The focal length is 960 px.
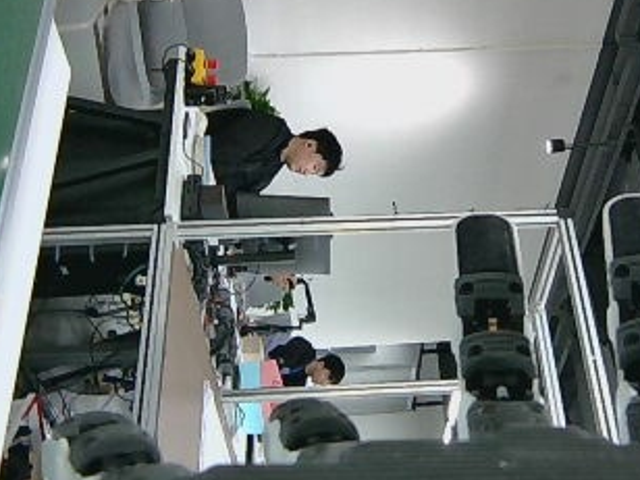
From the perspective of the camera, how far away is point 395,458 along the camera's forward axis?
114mm

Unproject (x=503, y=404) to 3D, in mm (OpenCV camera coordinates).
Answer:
(40, 35, 207)

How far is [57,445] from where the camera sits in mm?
225

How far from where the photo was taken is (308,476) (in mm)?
110

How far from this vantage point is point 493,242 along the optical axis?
0.248 m

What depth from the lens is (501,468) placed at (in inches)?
4.38

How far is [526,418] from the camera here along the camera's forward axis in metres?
0.205

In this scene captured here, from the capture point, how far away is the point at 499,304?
0.756ft

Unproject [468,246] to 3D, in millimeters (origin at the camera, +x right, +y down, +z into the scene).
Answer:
(39, 2, 250)

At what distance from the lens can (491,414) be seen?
0.207 meters

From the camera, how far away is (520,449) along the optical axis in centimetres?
11.5
